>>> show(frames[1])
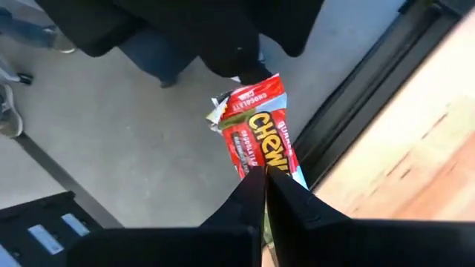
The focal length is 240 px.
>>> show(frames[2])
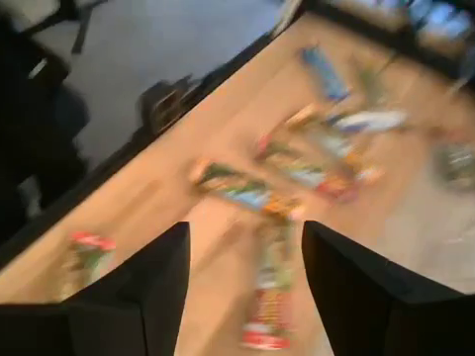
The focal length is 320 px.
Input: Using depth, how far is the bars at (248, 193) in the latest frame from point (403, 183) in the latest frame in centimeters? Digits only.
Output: 21.4
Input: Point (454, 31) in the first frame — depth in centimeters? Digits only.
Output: 11.6
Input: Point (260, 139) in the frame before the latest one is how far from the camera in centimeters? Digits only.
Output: 11.4
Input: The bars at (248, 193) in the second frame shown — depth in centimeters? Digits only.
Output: 35.5
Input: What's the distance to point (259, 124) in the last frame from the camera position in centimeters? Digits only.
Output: 44.0
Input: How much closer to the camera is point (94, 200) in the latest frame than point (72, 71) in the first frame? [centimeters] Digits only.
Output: 70.3
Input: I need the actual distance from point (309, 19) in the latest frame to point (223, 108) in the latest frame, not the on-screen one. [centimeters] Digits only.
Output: 32.5
